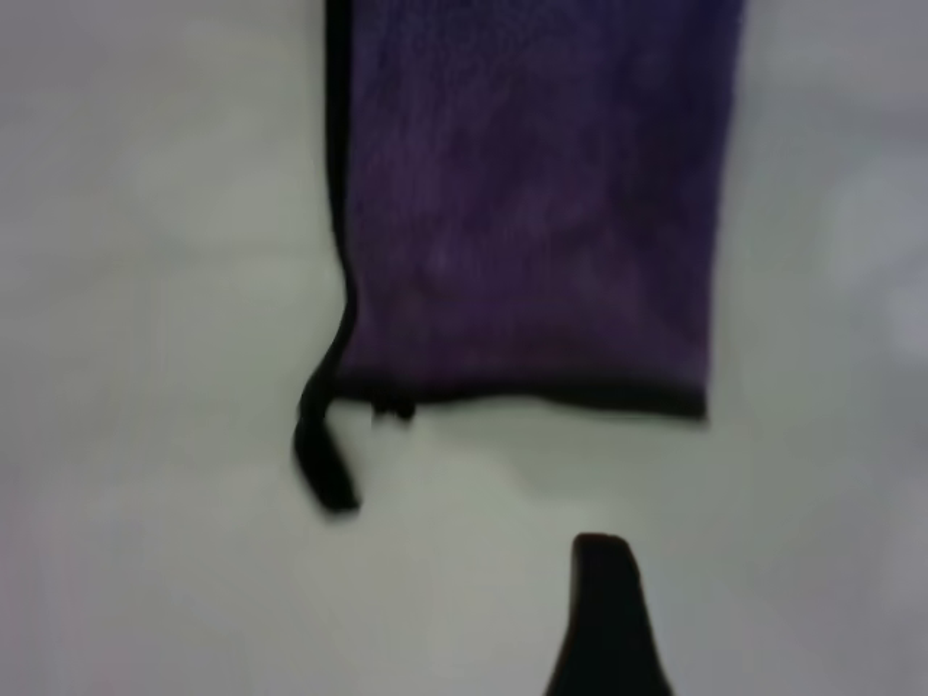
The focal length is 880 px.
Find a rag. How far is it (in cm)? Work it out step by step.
Pixel: (529, 202)
Edge pixels: (336, 242), (711, 269)
Span in pixels = √((711 - 336)² + (269 - 242)²) = 376 px
Real span ≈ 10.8 cm
Distance = focal length × real span / span in pixels = 880 × 10.8 / 376 = 25.3 cm
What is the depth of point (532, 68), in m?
0.243
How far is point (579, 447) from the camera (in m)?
0.266
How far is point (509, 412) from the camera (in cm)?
26.5
